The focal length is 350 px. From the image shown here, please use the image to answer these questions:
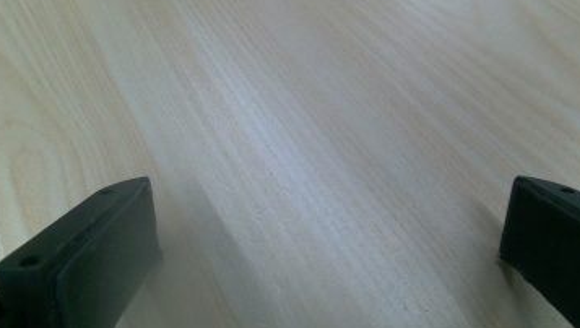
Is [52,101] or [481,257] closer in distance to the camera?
[481,257]

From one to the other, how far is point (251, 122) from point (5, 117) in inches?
3.96

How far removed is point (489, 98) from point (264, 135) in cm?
9.4

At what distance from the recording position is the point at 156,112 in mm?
144

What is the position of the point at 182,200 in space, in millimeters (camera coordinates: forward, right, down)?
(126, -38, 13)

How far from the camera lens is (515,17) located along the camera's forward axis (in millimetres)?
165

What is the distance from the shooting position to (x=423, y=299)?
4.27 inches

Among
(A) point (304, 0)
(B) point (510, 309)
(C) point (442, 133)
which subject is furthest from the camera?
(A) point (304, 0)

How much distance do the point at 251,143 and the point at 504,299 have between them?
0.10 m

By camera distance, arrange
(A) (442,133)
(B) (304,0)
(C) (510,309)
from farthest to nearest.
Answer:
1. (B) (304,0)
2. (A) (442,133)
3. (C) (510,309)

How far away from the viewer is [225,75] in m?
0.15

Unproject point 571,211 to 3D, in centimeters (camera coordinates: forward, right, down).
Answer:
(7.1, 5.8, 1.0)

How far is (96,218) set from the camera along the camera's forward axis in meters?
0.07

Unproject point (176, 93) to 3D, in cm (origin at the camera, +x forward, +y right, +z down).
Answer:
(14.8, -4.7, -2.9)

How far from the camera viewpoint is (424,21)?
16.5cm

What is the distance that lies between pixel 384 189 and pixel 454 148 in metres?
0.03

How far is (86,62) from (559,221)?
7.06 inches

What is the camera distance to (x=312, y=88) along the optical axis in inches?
5.82

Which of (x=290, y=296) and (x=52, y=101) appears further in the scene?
(x=52, y=101)

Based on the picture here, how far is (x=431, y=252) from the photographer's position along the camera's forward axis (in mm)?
115

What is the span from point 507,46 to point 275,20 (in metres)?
0.11

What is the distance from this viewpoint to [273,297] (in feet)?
0.36
